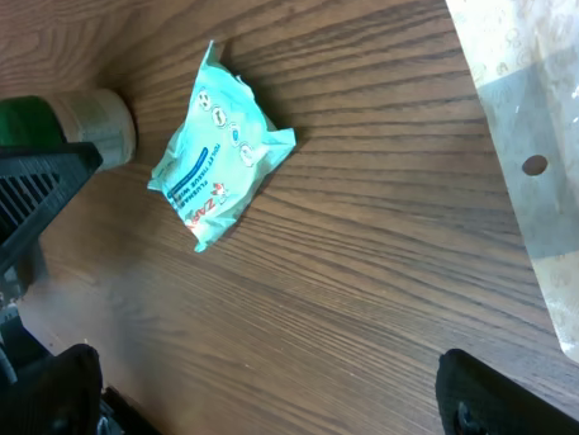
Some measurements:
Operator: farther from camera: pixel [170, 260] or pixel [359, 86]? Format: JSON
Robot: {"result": "pixel [170, 260]"}
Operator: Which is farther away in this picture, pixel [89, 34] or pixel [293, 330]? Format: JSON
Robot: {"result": "pixel [89, 34]"}
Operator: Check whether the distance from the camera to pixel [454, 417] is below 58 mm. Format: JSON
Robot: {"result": false}
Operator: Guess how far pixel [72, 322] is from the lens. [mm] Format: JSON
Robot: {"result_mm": 618}
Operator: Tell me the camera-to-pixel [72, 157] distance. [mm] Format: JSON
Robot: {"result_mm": 215}
